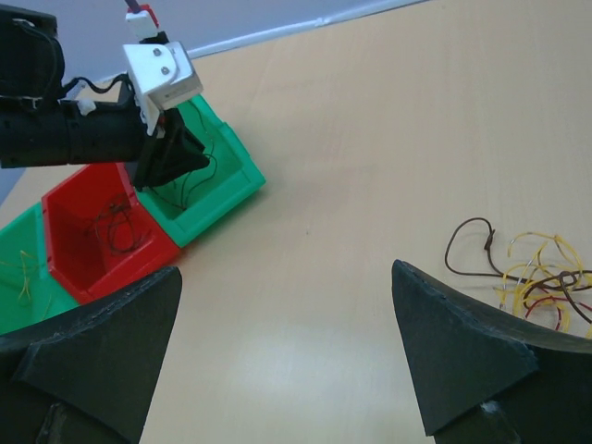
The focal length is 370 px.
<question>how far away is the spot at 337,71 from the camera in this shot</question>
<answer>Estimated at 49.4 cm.</answer>
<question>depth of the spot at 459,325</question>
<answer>Estimated at 8.6 cm.</answer>
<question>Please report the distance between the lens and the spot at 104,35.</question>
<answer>74.3 cm from the camera.</answer>
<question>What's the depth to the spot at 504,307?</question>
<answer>Estimated at 27.2 cm.</answer>
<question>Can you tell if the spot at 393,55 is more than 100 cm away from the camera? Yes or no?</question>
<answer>No</answer>
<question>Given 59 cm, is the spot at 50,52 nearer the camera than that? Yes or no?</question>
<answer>Yes</answer>
